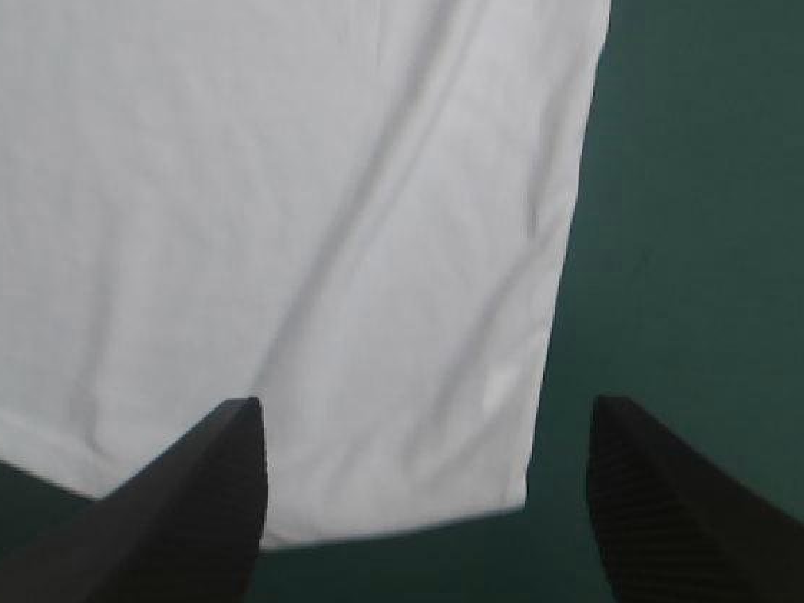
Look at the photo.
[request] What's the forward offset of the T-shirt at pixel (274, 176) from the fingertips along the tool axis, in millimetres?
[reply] roughly 212 millimetres
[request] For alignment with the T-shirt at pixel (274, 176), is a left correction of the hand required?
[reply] yep
